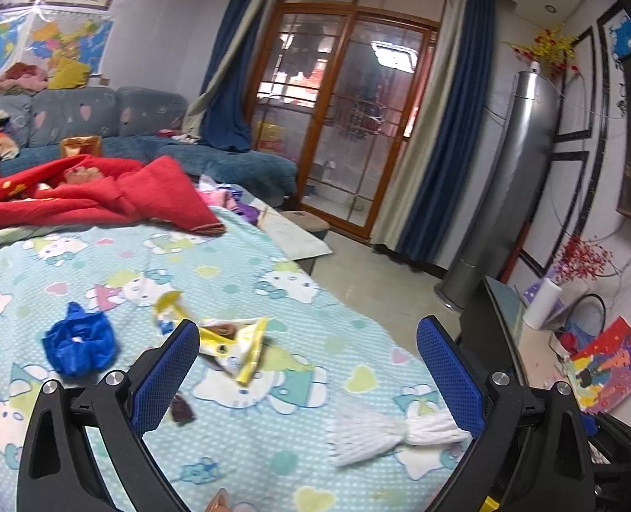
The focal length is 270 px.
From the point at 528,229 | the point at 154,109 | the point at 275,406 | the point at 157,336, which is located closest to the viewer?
the point at 275,406

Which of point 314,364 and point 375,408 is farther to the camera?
point 314,364

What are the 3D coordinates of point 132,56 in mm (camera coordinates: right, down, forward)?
(-1888, -2083, 1678)

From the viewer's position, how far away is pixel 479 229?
1.51 meters

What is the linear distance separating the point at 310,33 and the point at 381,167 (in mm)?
1572

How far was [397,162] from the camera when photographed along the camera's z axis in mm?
2066

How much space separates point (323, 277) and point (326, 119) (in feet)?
5.04

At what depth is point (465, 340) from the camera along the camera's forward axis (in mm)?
1054

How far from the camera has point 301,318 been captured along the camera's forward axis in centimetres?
31.7

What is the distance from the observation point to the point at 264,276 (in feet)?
1.24

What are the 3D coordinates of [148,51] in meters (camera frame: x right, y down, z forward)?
(-1.795, -2.224, 1.805)

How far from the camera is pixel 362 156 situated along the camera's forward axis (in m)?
2.23

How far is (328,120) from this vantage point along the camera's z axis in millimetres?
2235

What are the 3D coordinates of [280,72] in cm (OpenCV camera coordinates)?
(-33.8, -185.8, 221.6)

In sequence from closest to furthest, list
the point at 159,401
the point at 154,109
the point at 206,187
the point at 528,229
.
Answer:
1. the point at 159,401
2. the point at 206,187
3. the point at 528,229
4. the point at 154,109

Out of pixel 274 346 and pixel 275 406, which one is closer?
pixel 275 406

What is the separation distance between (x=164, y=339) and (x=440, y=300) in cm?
182.2

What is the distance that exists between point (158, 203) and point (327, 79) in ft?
7.40

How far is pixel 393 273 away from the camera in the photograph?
1.90 metres

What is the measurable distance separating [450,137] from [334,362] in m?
1.88

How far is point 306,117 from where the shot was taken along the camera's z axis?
7.460 feet

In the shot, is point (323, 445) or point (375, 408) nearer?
point (323, 445)

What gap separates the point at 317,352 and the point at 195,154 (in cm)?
177.8
